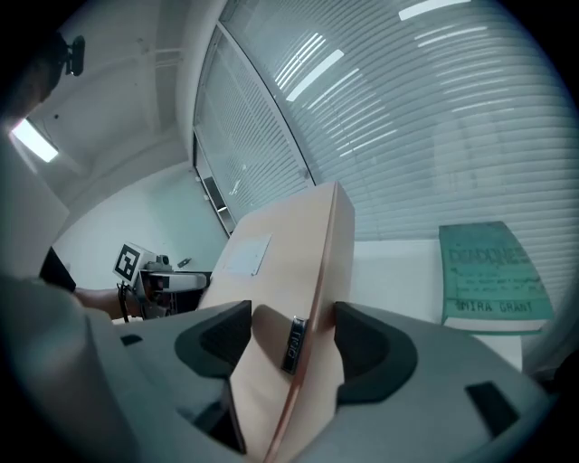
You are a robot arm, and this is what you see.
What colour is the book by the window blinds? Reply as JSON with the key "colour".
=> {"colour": "teal"}
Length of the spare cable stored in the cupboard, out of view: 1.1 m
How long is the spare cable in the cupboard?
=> The spare cable is 1.1 m long.
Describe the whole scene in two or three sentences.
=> A gripper with dark finger pads is at a pale, box-like object with rounded edges, seen through a wide-angle lens. Behind it are large windows with closed horizontal blinds, and a book rests on the right. On the left, another device with a black-and-white square marker is visible near a plain wall.
which is nearer, the spot at pixel <405, 222> or the box at <280, 244>
=> The box at <280, 244> is closest.
What depth does the camera see the spot at pixel <395, 214> at in m?
=> That's 0.33 meters.
Is the distance from the camera to the spot at pixel <210, 203> smaller than the distance from the camera to the spot at pixel <171, 247>?
=> no
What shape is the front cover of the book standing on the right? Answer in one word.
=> Rectangular
